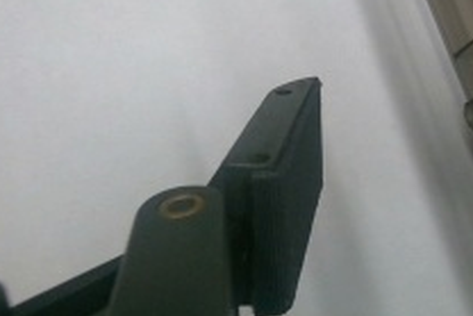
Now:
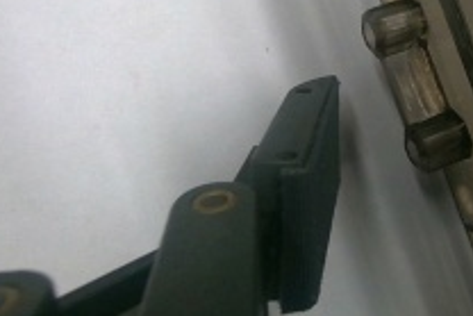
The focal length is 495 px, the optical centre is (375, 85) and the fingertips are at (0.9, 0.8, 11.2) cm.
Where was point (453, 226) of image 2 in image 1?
out of view
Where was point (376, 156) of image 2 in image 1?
[465, 204]
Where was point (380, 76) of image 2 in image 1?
out of view
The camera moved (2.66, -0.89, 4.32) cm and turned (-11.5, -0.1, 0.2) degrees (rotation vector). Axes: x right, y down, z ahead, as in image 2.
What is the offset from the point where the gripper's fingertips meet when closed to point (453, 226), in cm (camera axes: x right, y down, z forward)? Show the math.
Same point in image 1: out of view, so can't triangulate
Estimated depth ≈ 12.0 cm
Right of the camera = (x - centre x) · depth / focal length = (453 - 375) · 12.0 / 495 = 1.9 cm
Down from the camera = (y - centre y) · depth / focal length = (226 - 85) · 12.0 / 495 = 3.4 cm
Offset = (right, down, depth) - fingertips = (1.9, 3.4, 12.0) - (0.9, 0.8, 11.2) = (1.0, 2.6, 0.8) cm
Between the fingers? no
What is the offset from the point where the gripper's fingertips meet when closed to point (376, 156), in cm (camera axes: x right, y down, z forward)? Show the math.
Same point in image 1: (465, 204)
Lens distortion: small
Without the rotation = (465, 204) rotated by (11.5, 0.1, -0.2) degrees = (464, 102)
Disparity in x = 464 - 376 = 88 px
Pixels from centre = 464 - 375 = 89 px
Depth = (focal length · move right - pixels from centre · move ahead) / disparity = (495 · 2.66 - 89 · 4.32) / 88 = (1316.7 - 384.48) / 88 = 932.22 / 88 = 10.6 cm
Right of the camera = (x - centre x) · depth / focal length = (376 - 375) · 10.6 / 495 = 0.0 cm
Down from the camera = (y - centre y) · depth / focal length = (156 - 85) · 10.6 / 495 = 1.5 cm
Offset = (right, down, depth) - fingertips = (0.0, 1.5, 10.6) - (0.9, 0.8, 11.2) = (-0.9, 0.7, -0.6) cm
Between the fingers? yes
